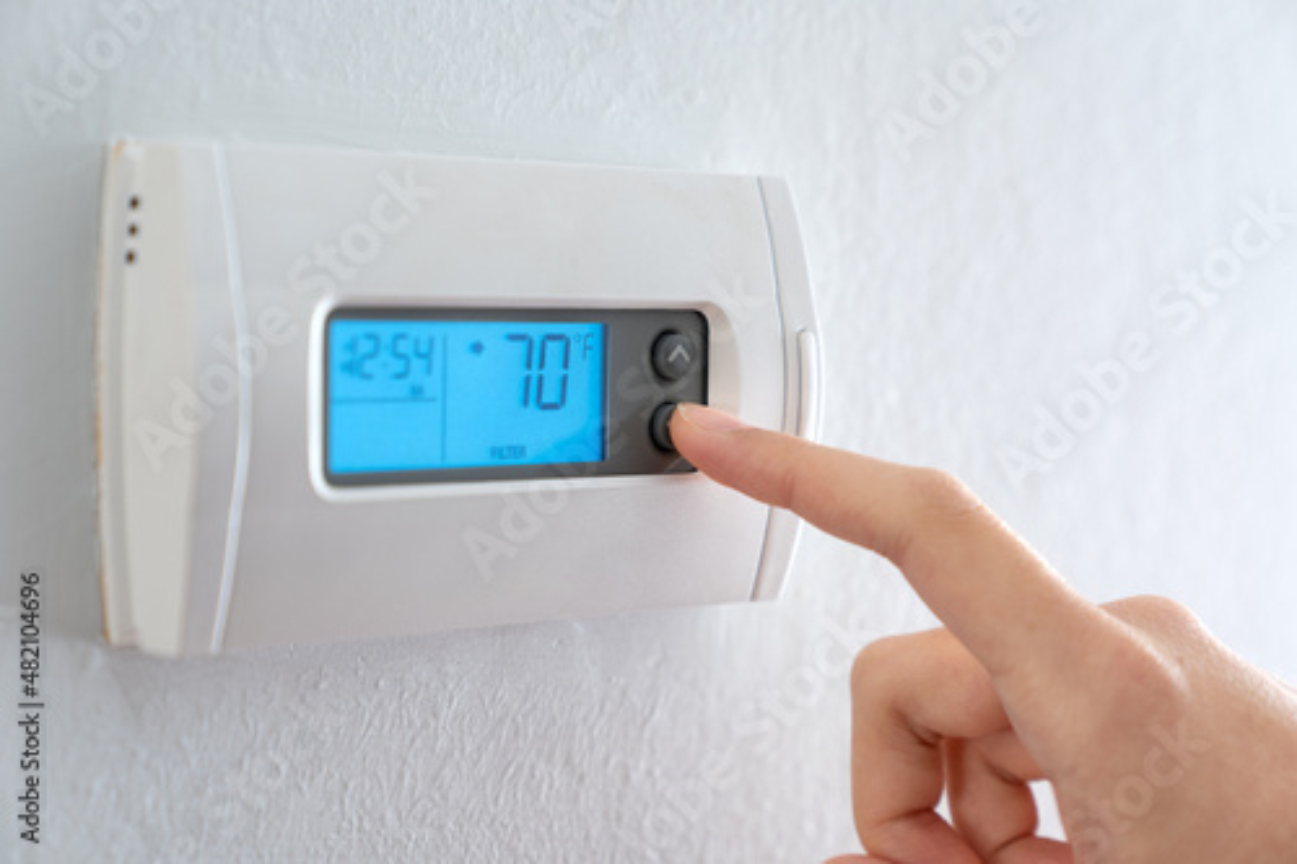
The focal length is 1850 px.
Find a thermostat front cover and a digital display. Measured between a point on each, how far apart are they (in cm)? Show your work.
Thermostat front cover: at (426, 354), depth: about 31.7 cm
Digital display: at (463, 393), depth: about 32.2 cm
Offset across the image: about 0.9 cm
Depth offset = 32.2 - 31.7 = 0.5 cm
Total distance = sqrt(offset across the image^2 + depth offset^2) = sqrt(0.9^2 + 0.5^2) = 1.0 cm
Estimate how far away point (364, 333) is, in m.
0.31
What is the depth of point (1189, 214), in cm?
43.7
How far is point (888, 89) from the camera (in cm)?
38.7
